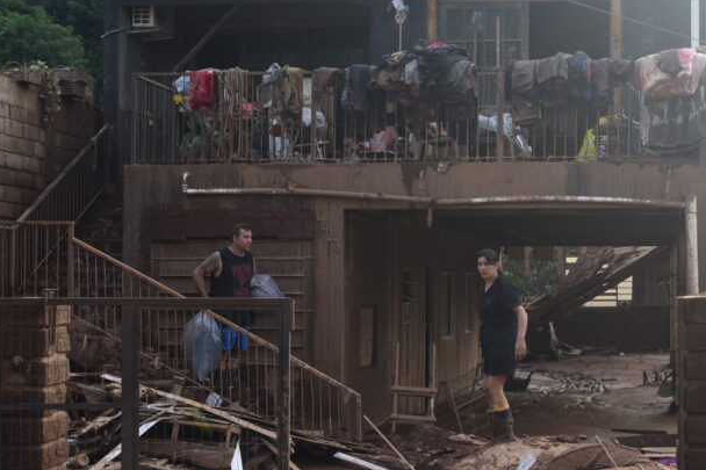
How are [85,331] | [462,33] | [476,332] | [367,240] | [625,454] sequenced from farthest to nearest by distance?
[476,332] → [462,33] → [367,240] → [85,331] → [625,454]

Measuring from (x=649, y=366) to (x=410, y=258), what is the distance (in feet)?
35.5

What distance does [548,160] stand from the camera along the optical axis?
39.2 ft

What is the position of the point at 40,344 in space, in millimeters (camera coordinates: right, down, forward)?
(-1685, 592, 5744)

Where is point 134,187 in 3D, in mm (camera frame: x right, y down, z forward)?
(-2616, -567, 12731)

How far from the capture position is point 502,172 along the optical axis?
12.0 m

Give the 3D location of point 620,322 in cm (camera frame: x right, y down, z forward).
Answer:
(755, 245, 2870)

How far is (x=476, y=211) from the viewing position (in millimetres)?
12829

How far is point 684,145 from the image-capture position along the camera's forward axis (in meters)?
11.7

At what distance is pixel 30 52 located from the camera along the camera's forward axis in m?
22.1

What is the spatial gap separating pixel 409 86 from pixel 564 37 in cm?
646

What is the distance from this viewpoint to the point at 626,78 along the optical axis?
1191 centimetres

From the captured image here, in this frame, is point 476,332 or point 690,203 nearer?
point 690,203

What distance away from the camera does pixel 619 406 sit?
1637 centimetres

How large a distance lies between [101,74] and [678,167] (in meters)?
17.2

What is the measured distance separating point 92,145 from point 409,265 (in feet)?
17.1

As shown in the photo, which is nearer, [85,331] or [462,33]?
[85,331]

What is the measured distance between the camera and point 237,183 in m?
12.5

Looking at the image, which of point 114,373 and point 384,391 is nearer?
point 114,373

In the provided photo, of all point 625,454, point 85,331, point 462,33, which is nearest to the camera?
point 625,454

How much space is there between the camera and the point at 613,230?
17.4 m

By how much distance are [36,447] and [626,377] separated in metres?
17.7

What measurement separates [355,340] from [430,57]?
3.48 meters
